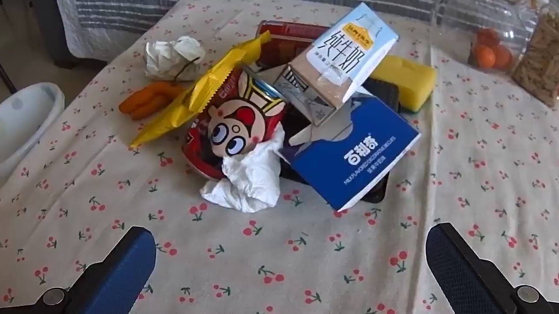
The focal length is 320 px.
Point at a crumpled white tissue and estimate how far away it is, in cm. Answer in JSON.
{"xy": [249, 181], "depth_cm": 21.4}
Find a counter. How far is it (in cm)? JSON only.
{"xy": [509, 185], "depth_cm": 25.0}
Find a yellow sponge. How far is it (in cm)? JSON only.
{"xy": [405, 80], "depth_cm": 31.2}
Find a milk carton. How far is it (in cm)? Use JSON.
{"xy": [349, 56], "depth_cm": 23.0}
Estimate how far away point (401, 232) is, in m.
0.22
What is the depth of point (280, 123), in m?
0.24
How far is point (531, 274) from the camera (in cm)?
18.3
